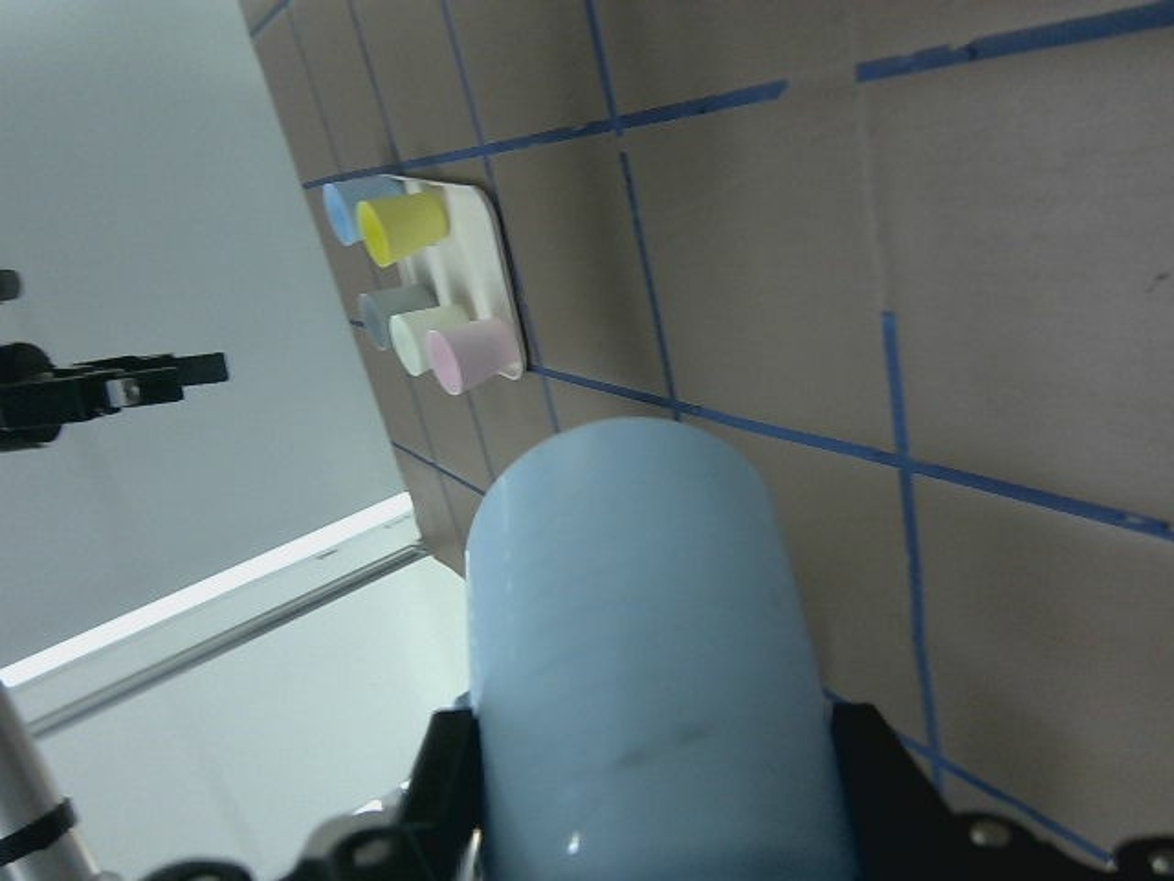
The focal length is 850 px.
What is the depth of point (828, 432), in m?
0.60
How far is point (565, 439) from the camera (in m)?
0.17
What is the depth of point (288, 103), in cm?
129.1
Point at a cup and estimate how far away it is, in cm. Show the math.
Pixel: (466, 353)
Edges: (432, 366), (514, 341)
Span in pixels = √((514 − 432)² + (366 − 341)²) = 86 px
Physical span ≈ 9.9 cm
Distance from the camera = focal length × physical span / span in pixels = 850 × 9.9 / 86 = 97.8 cm
